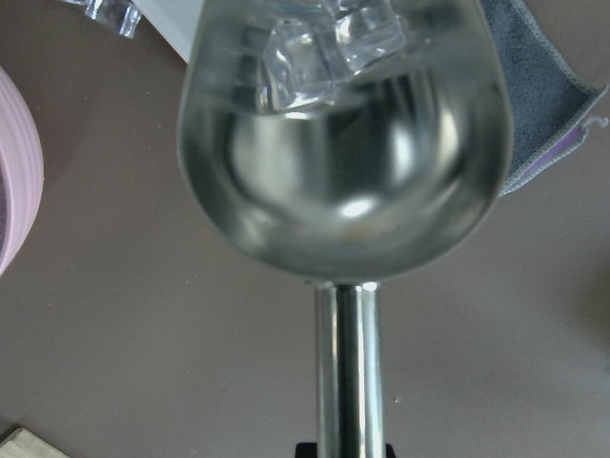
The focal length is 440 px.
| camera distance difference the spot at pixel <549, 340> vs the spot at pixel <372, 358> | 25 centimetres |
| estimated 3D distance, the spot at pixel <372, 358> to the spot at pixel <161, 386> | 31 centimetres |
| the spot at pixel <103, 381> distance from lens | 37 centimetres |
